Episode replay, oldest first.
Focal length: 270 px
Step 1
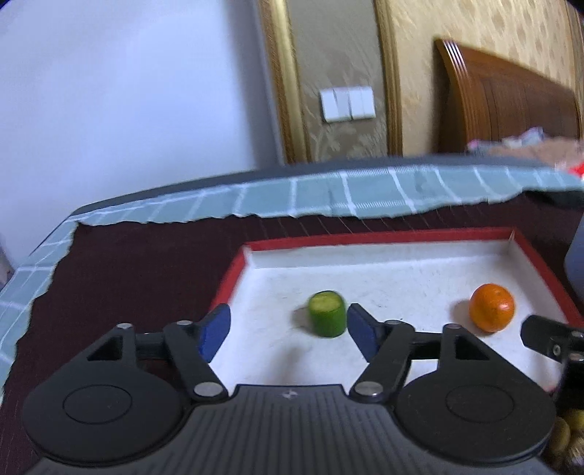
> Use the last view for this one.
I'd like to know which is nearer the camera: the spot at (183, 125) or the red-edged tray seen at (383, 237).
the red-edged tray seen at (383, 237)
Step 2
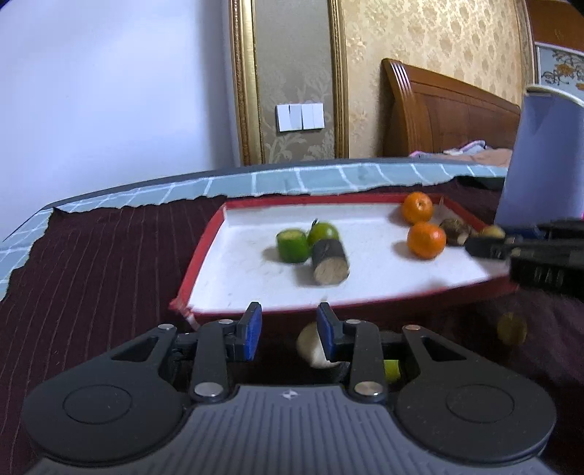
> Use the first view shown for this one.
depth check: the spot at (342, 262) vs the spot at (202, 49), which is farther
the spot at (202, 49)
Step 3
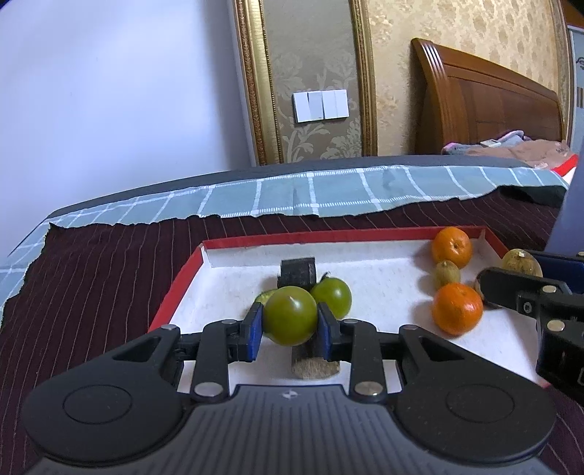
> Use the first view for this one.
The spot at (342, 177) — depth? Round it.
48 cm
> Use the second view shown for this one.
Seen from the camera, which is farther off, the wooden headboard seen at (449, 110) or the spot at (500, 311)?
the wooden headboard seen at (449, 110)
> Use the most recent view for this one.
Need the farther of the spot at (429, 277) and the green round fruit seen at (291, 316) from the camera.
the spot at (429, 277)
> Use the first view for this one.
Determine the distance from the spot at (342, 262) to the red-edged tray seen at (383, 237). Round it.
5 cm
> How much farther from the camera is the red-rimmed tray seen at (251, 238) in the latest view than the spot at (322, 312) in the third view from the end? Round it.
6 cm
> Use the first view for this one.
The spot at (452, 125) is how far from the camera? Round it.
82 cm
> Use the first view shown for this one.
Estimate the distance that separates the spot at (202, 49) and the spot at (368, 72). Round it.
50 cm
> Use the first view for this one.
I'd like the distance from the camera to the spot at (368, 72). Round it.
69 cm
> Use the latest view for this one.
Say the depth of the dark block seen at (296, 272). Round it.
23 cm
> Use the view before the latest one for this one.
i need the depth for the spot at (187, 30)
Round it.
64 cm
